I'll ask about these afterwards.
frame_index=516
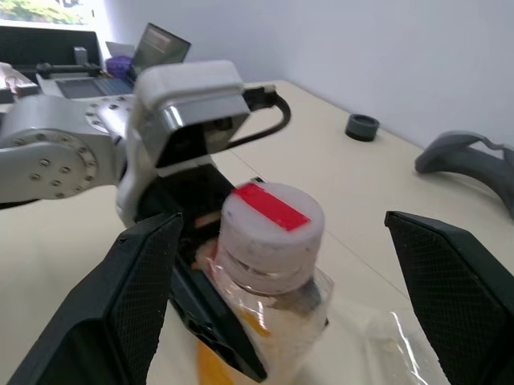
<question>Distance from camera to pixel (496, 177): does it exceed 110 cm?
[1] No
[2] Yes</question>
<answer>1</answer>
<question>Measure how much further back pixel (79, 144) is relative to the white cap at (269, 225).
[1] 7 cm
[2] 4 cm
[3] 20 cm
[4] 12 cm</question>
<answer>1</answer>
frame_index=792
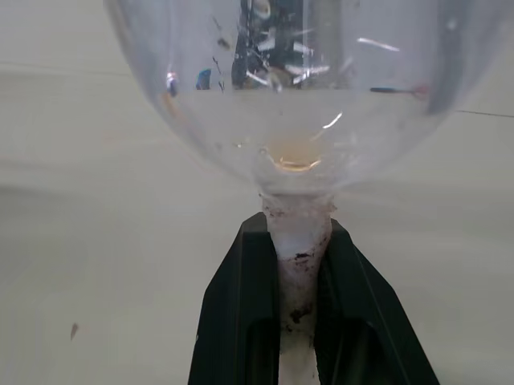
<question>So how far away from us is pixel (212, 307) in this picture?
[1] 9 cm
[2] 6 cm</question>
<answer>2</answer>
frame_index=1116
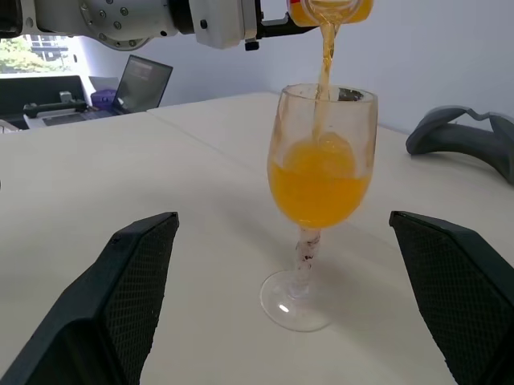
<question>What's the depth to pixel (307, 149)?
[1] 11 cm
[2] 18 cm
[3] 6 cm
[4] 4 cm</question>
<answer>2</answer>
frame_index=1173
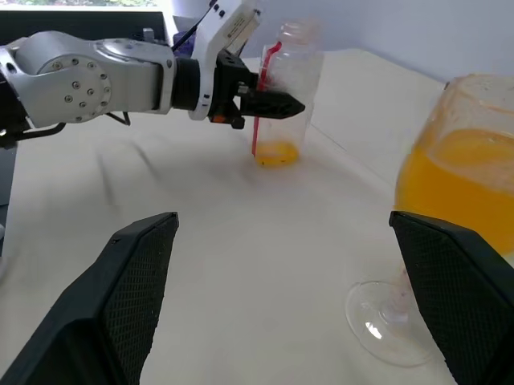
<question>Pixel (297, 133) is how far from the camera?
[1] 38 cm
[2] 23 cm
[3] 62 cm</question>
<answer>1</answer>
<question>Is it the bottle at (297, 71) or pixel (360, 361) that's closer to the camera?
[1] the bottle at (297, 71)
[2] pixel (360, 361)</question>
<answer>2</answer>
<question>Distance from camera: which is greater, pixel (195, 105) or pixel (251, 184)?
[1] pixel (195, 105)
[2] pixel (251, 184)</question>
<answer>2</answer>
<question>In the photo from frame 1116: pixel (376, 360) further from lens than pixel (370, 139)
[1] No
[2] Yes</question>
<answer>2</answer>
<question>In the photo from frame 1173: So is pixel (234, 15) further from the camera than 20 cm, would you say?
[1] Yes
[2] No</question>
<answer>1</answer>
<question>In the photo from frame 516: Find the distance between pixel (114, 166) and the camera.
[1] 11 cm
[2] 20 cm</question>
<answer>2</answer>
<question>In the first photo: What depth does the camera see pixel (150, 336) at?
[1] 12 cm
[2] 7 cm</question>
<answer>2</answer>
